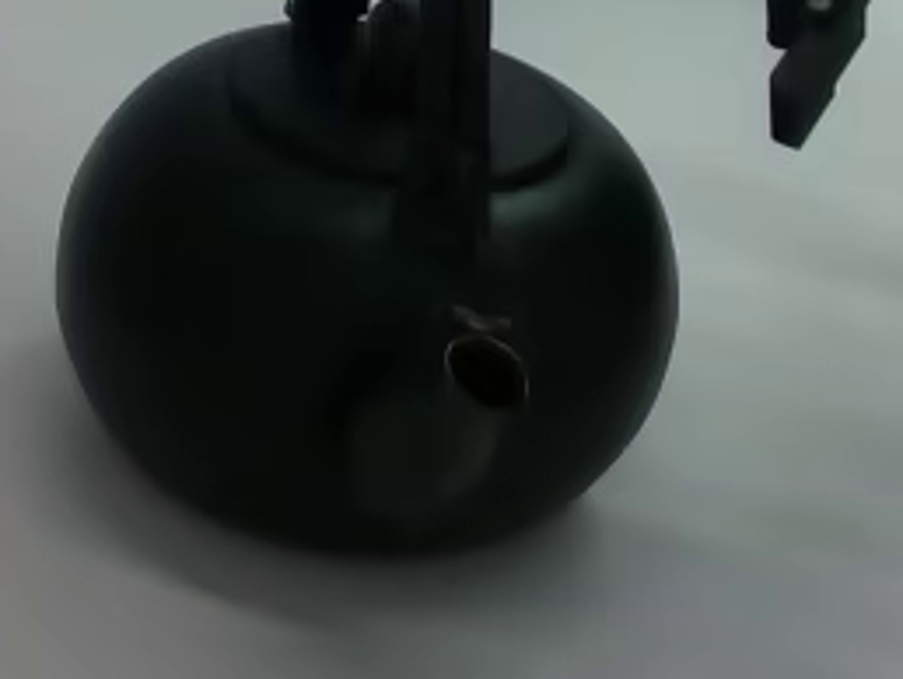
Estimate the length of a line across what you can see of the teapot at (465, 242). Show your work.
Real size ≈ 12.6 cm
Edge pixels: (183, 53), (662, 375)
Size in the image = √((662 - 183)² + (375 - 53)²) = 577 px
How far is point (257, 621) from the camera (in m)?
0.43
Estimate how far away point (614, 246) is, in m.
0.43
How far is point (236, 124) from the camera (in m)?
0.44
